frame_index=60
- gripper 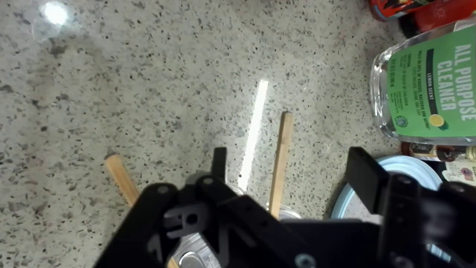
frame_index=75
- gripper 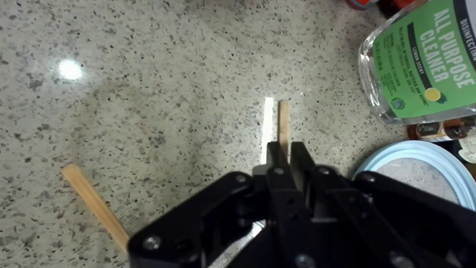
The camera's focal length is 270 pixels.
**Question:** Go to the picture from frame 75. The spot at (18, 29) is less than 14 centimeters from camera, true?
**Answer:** No.

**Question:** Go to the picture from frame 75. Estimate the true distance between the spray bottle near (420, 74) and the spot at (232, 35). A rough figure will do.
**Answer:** Approx. 17 centimeters.

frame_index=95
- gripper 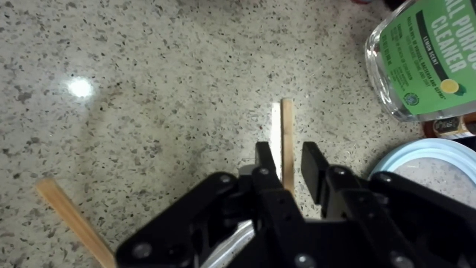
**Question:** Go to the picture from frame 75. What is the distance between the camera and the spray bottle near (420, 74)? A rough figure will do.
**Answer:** Approx. 24 centimeters.

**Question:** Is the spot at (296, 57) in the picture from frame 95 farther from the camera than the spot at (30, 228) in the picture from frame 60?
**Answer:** Yes.

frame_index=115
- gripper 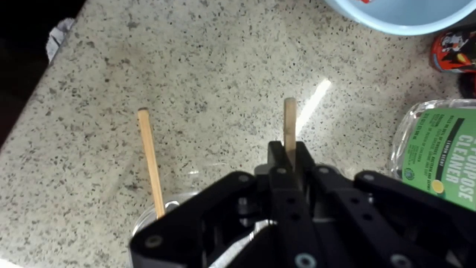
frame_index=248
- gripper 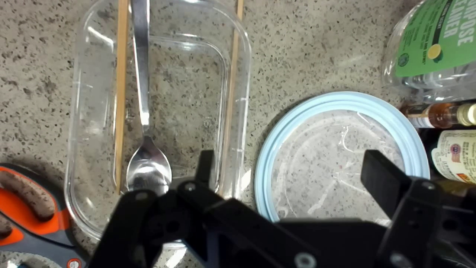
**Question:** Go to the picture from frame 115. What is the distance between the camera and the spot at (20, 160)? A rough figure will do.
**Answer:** Approx. 26 centimeters.

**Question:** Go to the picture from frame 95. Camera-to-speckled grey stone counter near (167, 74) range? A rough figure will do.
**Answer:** Approx. 23 centimeters.

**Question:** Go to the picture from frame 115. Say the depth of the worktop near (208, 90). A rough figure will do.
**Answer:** Approx. 27 centimeters.

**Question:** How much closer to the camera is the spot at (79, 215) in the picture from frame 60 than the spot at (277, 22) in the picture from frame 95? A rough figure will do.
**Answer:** 7 centimeters.

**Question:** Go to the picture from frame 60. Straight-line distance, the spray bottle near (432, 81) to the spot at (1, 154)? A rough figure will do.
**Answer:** Approx. 35 centimeters.

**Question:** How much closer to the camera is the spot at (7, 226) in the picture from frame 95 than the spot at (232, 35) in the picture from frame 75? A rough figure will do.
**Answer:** 8 centimeters.

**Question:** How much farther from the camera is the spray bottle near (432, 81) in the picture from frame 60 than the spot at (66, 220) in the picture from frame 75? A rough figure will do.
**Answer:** 5 centimeters.

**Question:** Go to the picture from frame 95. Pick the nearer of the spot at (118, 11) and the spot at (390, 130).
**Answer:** The spot at (118, 11).

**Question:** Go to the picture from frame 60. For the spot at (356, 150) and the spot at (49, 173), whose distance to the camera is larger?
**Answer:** The spot at (49, 173).

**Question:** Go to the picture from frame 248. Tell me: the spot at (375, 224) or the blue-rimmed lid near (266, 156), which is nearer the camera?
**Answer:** The spot at (375, 224).

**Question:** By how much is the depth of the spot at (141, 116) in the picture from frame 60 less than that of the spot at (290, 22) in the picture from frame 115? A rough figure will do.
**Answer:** 5 centimeters.

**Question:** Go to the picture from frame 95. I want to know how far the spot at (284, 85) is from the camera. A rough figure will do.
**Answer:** Approx. 25 centimeters.

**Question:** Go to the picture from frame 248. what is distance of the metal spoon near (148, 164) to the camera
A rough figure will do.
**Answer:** Approx. 25 centimeters.

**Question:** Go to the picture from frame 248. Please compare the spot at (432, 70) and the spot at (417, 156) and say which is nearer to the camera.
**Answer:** The spot at (432, 70).

